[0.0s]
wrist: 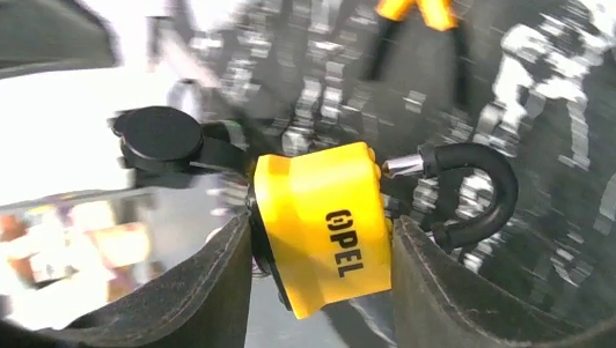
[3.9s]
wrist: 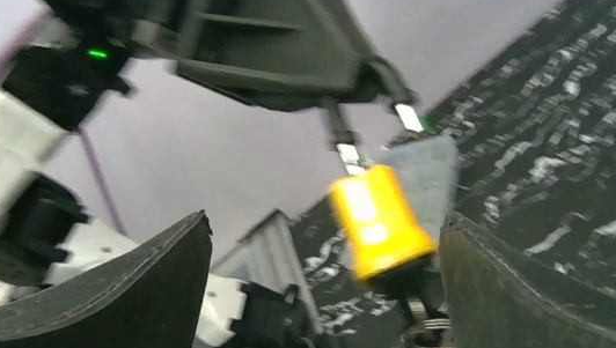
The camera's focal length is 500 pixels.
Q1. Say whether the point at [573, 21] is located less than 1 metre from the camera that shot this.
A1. yes

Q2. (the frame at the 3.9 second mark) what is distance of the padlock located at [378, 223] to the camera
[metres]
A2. 0.165 metres

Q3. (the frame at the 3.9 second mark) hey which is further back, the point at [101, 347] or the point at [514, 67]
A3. the point at [514, 67]

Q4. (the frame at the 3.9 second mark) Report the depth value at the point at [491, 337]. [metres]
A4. 0.099 metres

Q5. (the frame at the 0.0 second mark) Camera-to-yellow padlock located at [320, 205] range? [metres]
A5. 0.138 metres

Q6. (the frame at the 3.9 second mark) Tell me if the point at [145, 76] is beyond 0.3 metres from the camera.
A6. yes

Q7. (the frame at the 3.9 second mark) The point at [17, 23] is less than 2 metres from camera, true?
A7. yes

